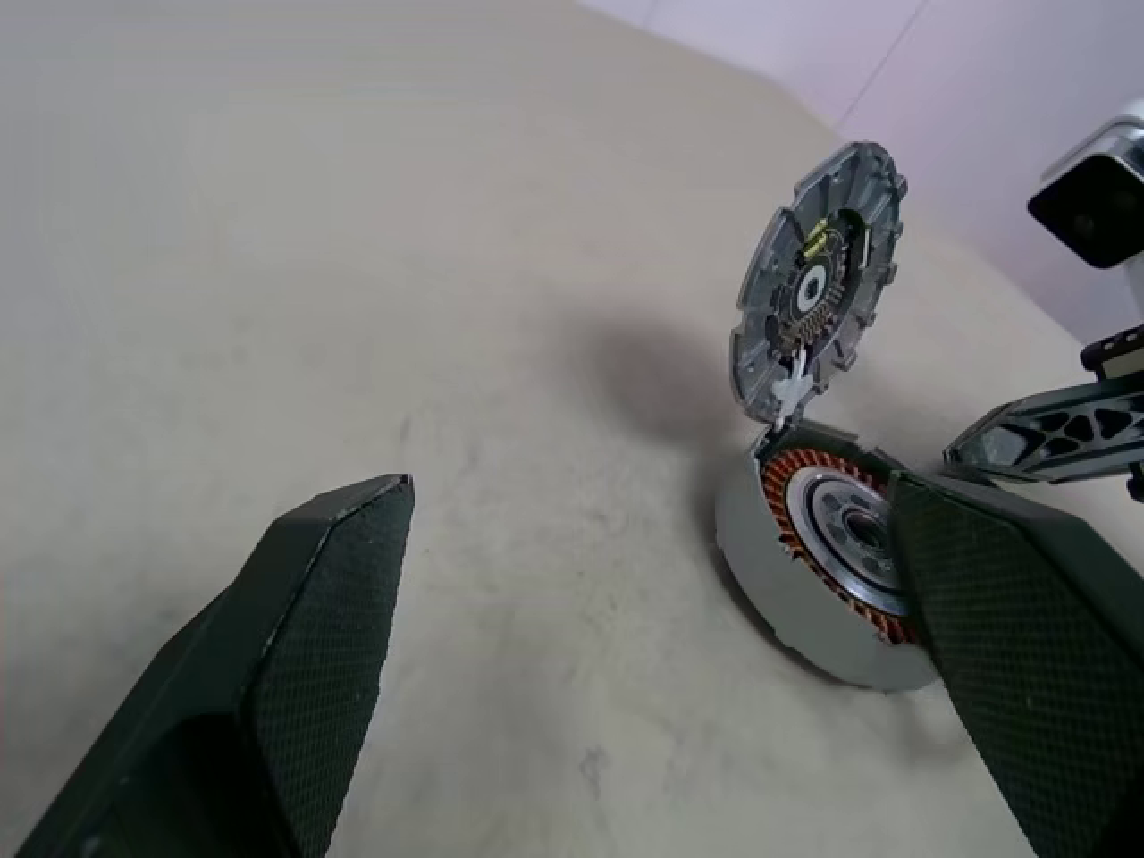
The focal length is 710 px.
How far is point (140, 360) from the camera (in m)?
0.177
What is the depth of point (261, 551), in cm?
7.2
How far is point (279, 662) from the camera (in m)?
0.062
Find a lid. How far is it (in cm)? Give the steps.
Location: (819, 269)
Edge pixels: (752, 416), (880, 147)
Span in the image = sqrt((880 - 752)^2 + (416 - 147)^2) = 298 px
Real span ≈ 8.6 cm
Depth = focal length * real span / span in the image = 710 * 8.6 / 298 = 20.5 cm
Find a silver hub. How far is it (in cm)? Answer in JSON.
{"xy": [841, 517], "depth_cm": 21.6}
